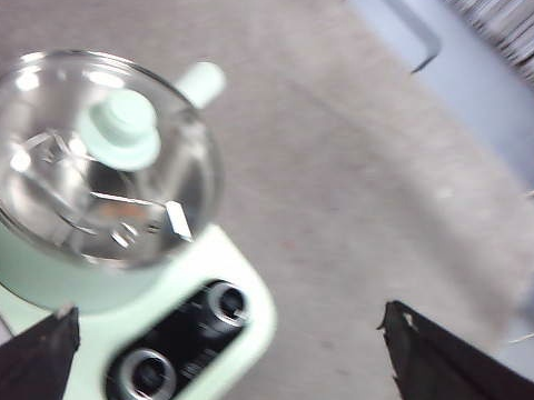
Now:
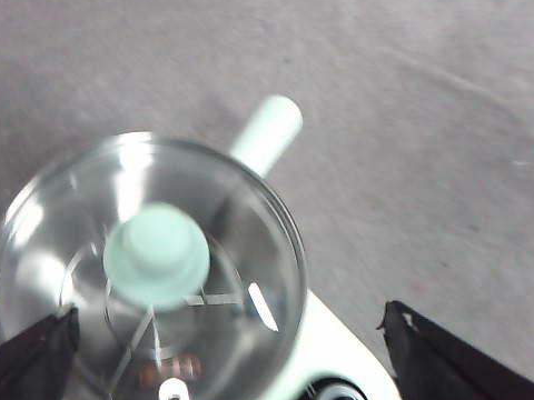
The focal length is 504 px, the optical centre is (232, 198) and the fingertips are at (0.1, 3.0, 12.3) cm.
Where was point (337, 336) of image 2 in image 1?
[230, 254]
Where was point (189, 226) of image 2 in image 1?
[153, 113]
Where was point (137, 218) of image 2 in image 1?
[118, 94]
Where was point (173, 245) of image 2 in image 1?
[140, 120]
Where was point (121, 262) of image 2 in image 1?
[93, 129]
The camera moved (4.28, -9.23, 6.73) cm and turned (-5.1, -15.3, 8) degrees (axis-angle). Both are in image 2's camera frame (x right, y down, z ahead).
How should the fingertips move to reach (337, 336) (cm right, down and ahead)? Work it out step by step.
Same point in image 1: (230, 254)
Lens distortion: small
With the camera's turn undone = (230, 254) rotated by (5.1, 15.3, -8) degrees = (372, 200)
Disparity in y = 200 - 336 = -136 px
Pixels from centre = 200 - 198 = 2 px
Depth = (focal length * move down - pixels from centre * move ahead) / disparity = (504 * (-9.23) - 2 * 6.73) / (-136) = (-4651.92 - 13.46) / (-136) = -4665.38 / (-136) = 34.3 cm
Right of the camera = (x - centre x) * depth / focal length = (337 - 232) * 34.3 / 504 = 7.1 cm
Down from the camera = (y - centre y) * depth / focal length = (336 - 198) * 34.3 / 504 = 9.4 cm
From the fingertips = (right, down, depth) - fingertips = (7.1, 9.4, 34.3) - (0.1, 3.0, 12.3) = (7.0, 6.4, 22.0) cm
Is that point where the fingertips would close? no
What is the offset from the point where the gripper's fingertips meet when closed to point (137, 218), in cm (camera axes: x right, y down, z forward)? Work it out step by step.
Same point in image 1: (118, 94)
Lens distortion: small
With the camera's turn undone = (118, 94) rotated by (5.1, 15.3, -8) degrees = (237, 57)
Disparity in y = 57 - 218 = -161 px
Pixels from centre = 57 - 198 = -141 px
Depth = (focal length * move down - pixels from centre * move ahead) / disparity = (504 * (-9.23) - (-141) * 6.73) / (-161) = (-4651.92 - (-948.93)) / (-161) = -3702.99 / (-161) = 23.0 cm
Right of the camera = (x - centre x) * depth / focal length = (137 - 232) * 23.0 / 504 = -4.3 cm
Down from the camera = (y - centre y) * depth / focal length = (218 - 198) * 23.0 / 504 = 0.9 cm
From the fingertips = (right, down, depth) - fingertips = (-4.3, 0.9, 23.0) - (0.1, 3.0, 12.3) = (-4.4, -2.1, 10.7) cm
Is that point where the fingertips would close? no
